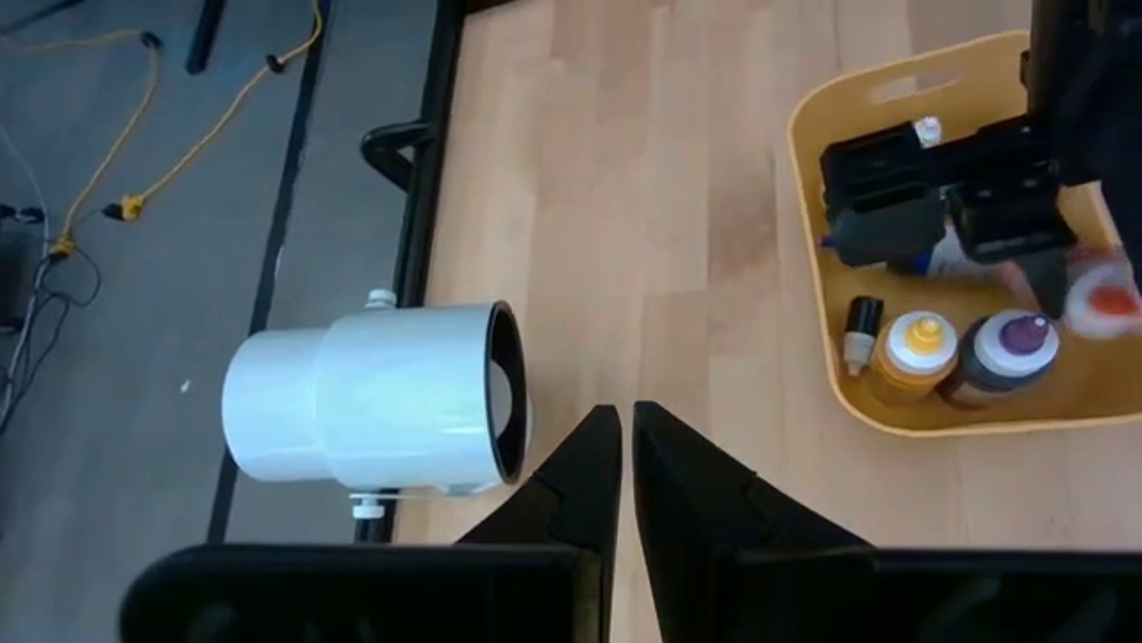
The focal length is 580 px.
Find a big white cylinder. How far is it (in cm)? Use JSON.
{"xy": [375, 402], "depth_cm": 29.4}
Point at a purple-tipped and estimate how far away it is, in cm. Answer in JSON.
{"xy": [1025, 331], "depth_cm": 24.1}
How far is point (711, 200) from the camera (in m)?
0.42
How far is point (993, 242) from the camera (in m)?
0.20
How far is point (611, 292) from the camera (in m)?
0.43
